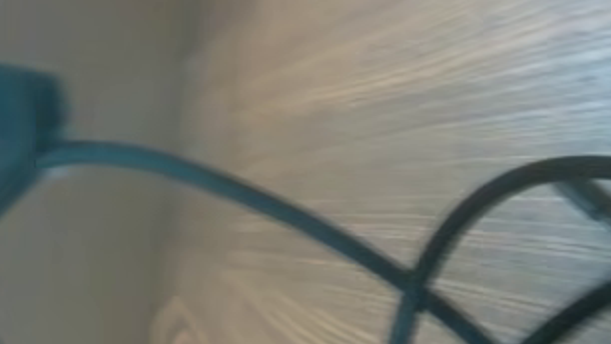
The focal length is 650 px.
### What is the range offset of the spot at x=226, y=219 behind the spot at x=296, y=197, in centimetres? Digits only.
14.0

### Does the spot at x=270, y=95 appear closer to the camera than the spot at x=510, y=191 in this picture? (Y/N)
N

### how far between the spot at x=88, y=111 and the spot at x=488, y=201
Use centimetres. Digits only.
63.8

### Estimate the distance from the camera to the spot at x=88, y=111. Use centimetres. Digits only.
78.6

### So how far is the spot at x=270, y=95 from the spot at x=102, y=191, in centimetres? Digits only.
36.8

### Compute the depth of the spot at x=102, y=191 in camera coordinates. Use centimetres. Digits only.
78.7

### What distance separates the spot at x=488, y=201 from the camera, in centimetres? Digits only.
24.2

